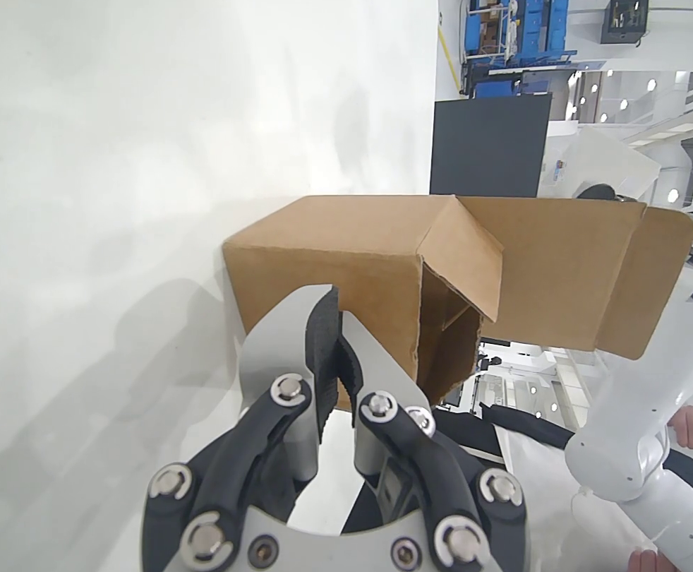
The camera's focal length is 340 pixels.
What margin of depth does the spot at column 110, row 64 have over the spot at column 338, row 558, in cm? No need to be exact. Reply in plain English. Taking the spot at column 338, row 558 as the reference, the spot at column 110, row 64 is farther away by 4 cm.
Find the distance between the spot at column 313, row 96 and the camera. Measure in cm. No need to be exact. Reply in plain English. The camera sees the spot at column 313, row 96 at a depth of 20 cm.
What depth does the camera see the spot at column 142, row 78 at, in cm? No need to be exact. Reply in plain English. The scene depth at the spot at column 142, row 78 is 10 cm.
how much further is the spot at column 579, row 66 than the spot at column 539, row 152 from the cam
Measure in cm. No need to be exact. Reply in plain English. From the camera, the spot at column 579, row 66 is more distant than the spot at column 539, row 152 by 468 cm.
